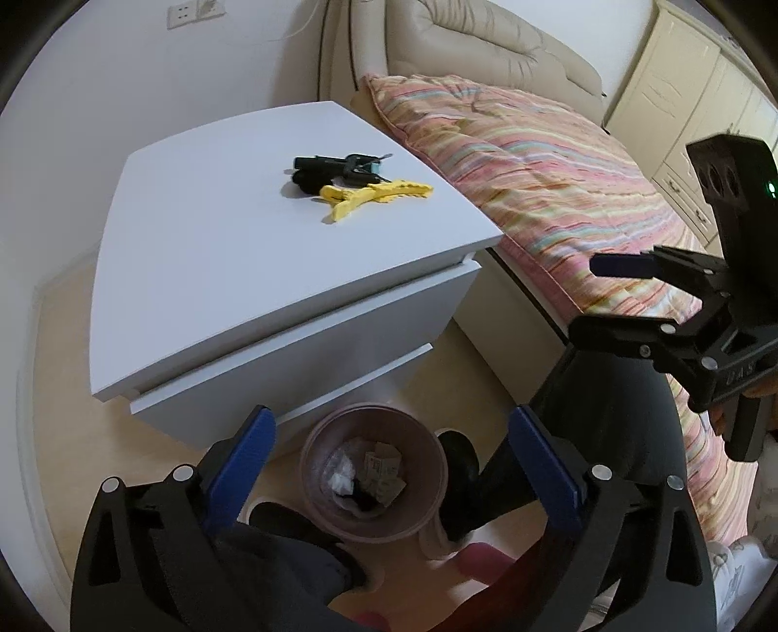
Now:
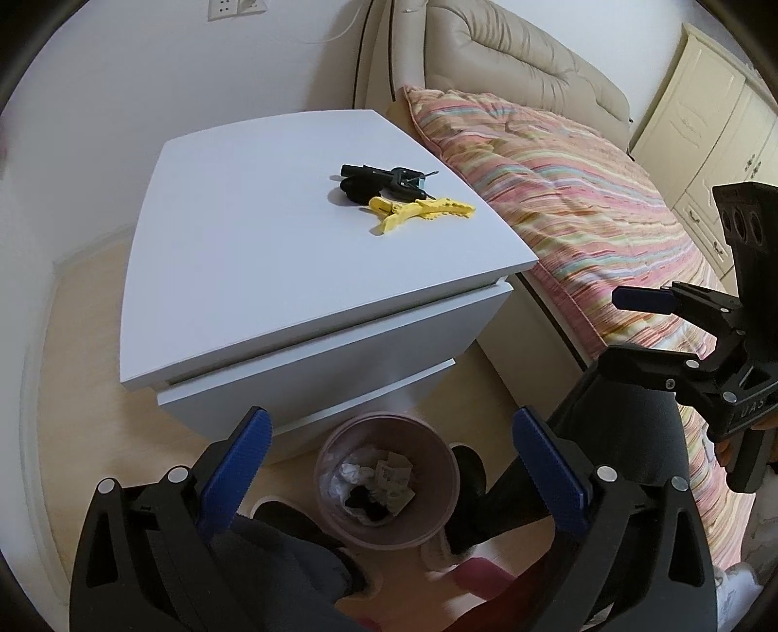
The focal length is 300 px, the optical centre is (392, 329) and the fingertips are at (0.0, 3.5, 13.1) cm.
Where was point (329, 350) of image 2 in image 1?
[296, 342]
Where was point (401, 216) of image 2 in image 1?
[352, 202]
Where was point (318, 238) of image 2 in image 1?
[272, 232]
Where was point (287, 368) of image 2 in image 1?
[256, 363]
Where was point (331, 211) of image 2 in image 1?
[288, 204]
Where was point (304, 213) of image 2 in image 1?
[258, 210]
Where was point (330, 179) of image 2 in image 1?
[284, 174]
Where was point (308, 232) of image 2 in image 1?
[262, 227]
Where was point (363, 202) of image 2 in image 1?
[314, 192]
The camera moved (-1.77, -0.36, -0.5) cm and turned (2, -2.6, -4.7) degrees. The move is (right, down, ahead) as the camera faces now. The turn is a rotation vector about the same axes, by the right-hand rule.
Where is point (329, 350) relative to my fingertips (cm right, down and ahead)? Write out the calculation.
In image 1: (296, 342)
Lens distortion: too large to triangulate
Estimated depth ≈ 22.0 cm
Right of the camera = (x − centre x) × depth ÷ focal length = (329 − 392) × 22.0 ÷ 300 = -4.6 cm
Down from the camera = (y − centre y) × depth ÷ focal length = (350 − 329) × 22.0 ÷ 300 = 1.5 cm
Offset = (right, down, depth) − fingertips = (-4.6, 1.5, 22.0) − (0.0, 3.5, 13.1) = (-4.6, -2.0, 8.9) cm
Between the fingers? no
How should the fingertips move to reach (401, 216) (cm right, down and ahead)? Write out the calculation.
In image 1: (352, 202)
Lens distortion: too large to triangulate
Estimated depth ≈ 23.2 cm
Right of the camera ≈ 0.7 cm
Down from the camera ≈ -9.2 cm
Offset = (right, down, depth) − fingertips = (0.7, -9.2, 23.2) − (0.0, 3.5, 13.1) = (0.7, -12.7, 10.1) cm
Between the fingers? no
